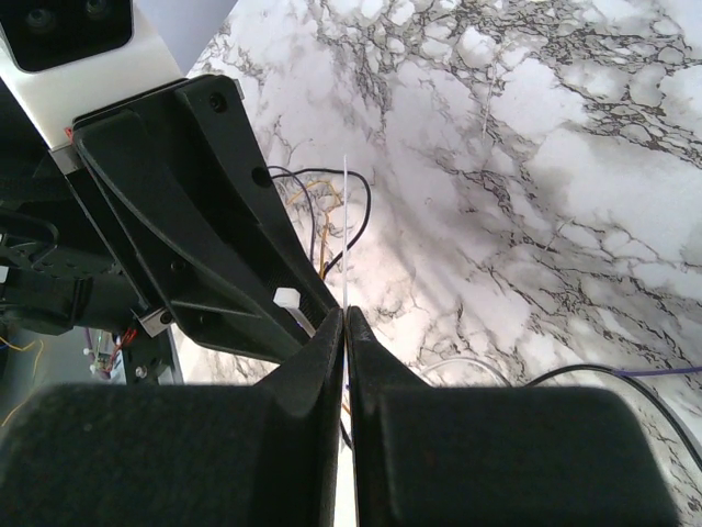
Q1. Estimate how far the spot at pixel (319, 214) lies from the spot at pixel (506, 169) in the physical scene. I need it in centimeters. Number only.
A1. 15.0

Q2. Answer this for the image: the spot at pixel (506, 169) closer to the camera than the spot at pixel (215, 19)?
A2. yes

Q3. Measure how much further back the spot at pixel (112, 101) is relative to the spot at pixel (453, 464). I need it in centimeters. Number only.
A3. 12.4

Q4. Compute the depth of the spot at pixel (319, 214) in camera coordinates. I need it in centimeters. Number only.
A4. 34.8

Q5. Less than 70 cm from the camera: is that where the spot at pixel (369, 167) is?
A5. yes

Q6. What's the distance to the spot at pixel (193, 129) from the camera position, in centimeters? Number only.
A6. 16.0

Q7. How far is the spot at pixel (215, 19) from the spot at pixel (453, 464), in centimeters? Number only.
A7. 68.0

